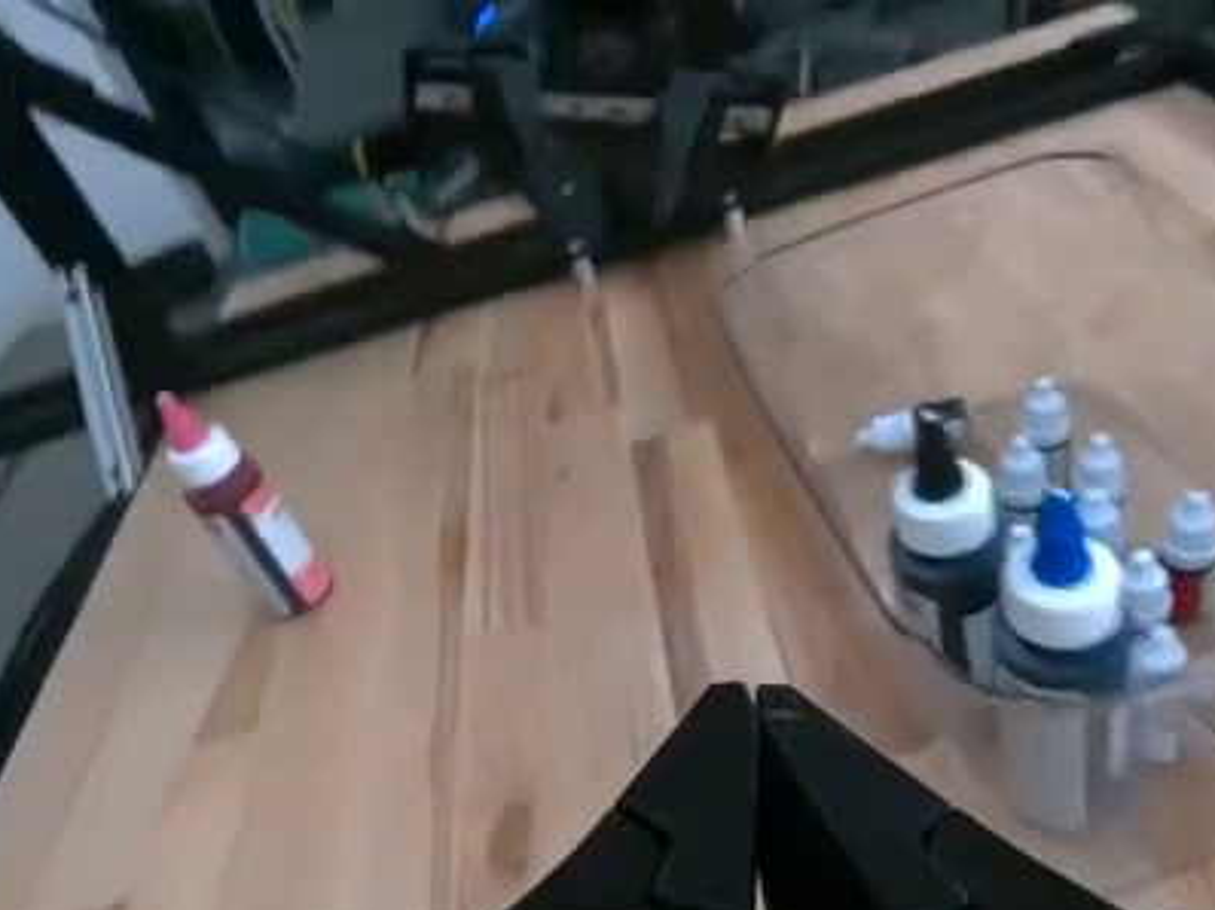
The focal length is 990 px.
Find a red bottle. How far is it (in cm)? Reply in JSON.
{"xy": [233, 499], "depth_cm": 43.7}
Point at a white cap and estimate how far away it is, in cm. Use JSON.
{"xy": [1189, 551], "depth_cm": 32.0}
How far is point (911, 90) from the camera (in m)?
0.764
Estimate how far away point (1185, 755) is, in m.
0.310
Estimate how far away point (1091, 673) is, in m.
0.248
